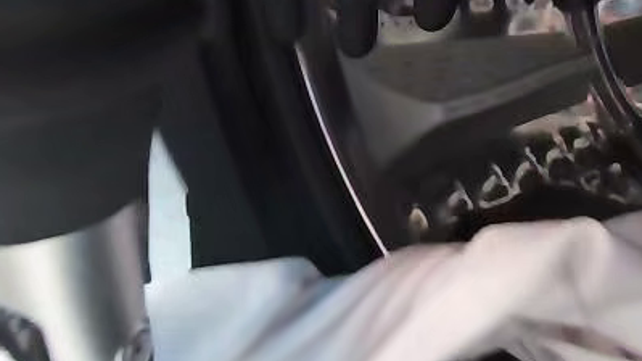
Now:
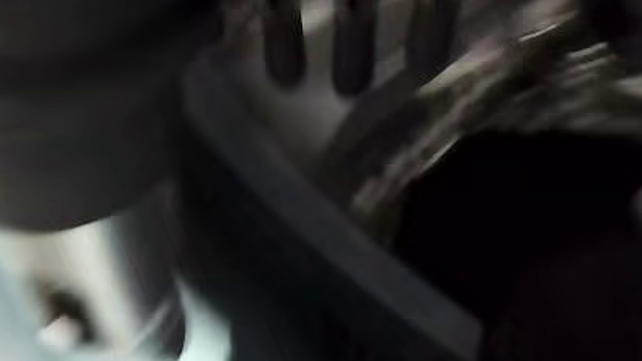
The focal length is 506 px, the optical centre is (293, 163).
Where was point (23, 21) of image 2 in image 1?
on the gripper
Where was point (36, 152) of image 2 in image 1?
on the gripper
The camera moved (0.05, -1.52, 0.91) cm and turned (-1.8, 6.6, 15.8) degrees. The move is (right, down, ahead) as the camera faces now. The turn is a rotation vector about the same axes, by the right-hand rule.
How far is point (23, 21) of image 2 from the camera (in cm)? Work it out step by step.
Same point in image 1: it moves with the camera, so can't triangulate
Depth by eye ≈ 5.9 cm
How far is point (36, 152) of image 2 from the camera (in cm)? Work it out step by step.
Same point in image 1: it moves with the camera, so can't triangulate
Depth by eye ≈ 7.9 cm
